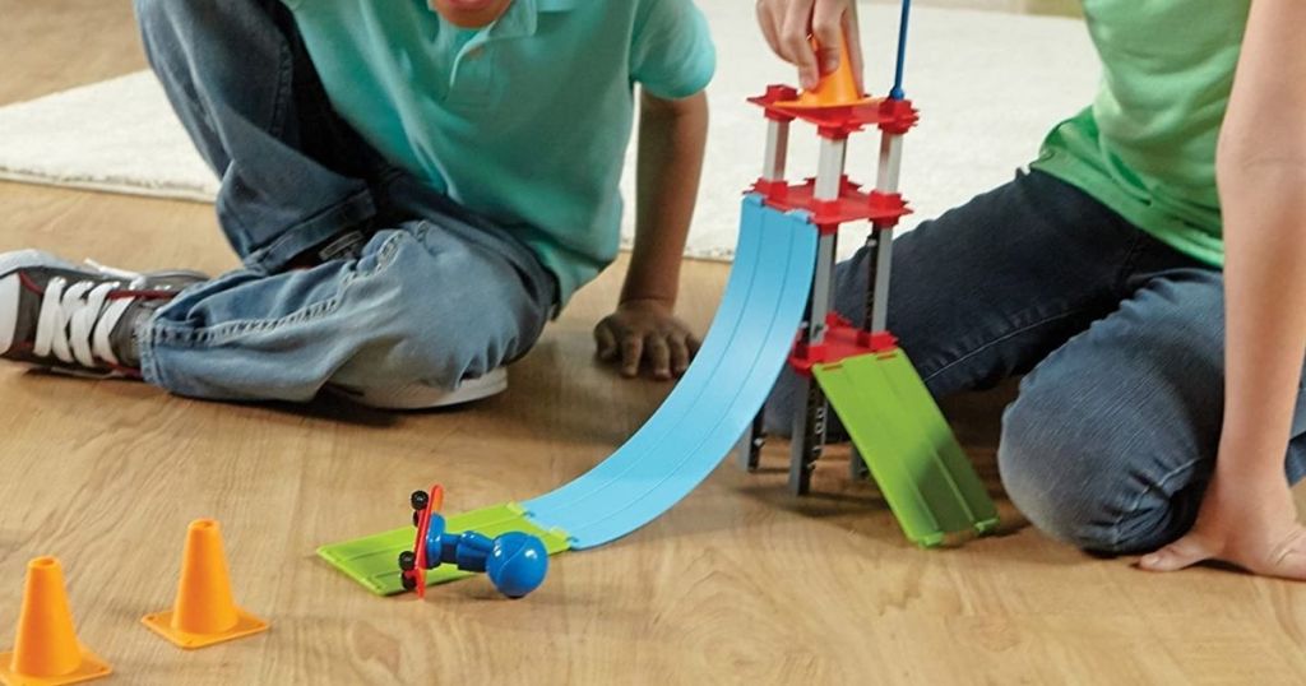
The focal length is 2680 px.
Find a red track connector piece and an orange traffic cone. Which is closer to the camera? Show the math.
Red track connector piece: at (838, 114), depth ≈ 202.2 cm
Orange traffic cone: at (204, 596), depth ≈ 179.0 cm
Comparison: 179.0 < 202.2
Closer: orange traffic cone
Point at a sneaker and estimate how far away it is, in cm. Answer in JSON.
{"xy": [427, 393], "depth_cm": 222.8}
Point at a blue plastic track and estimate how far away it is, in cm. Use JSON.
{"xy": [702, 390], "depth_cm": 208.6}
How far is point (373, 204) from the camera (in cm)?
235.8
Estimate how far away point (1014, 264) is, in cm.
228.1
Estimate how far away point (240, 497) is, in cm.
202.4
